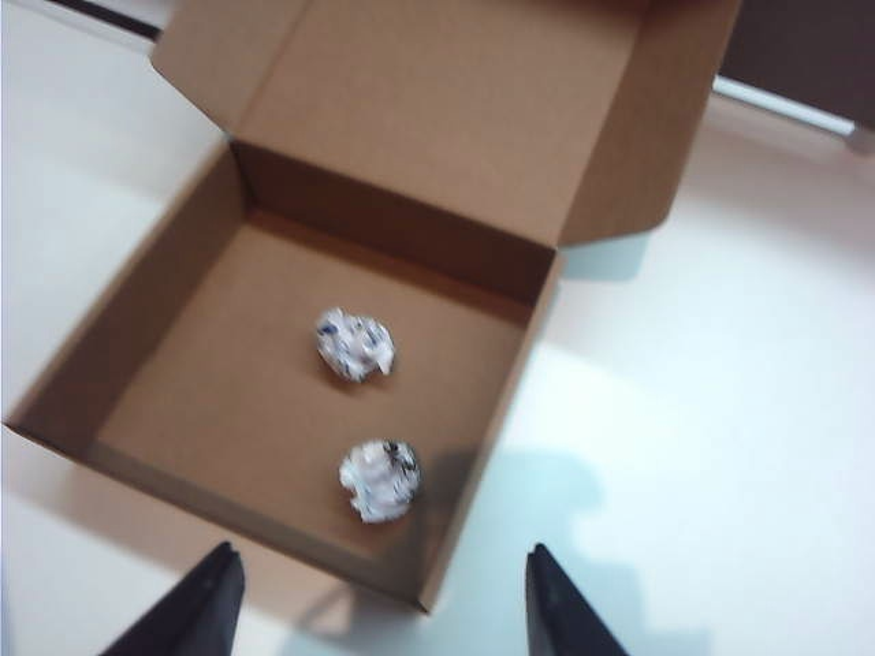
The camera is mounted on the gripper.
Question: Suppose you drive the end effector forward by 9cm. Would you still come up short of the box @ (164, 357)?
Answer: yes

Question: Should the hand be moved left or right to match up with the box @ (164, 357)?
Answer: left

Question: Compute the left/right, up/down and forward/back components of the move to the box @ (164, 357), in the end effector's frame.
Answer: left by 15.5cm, then down by 11.8cm, then forward by 22.7cm

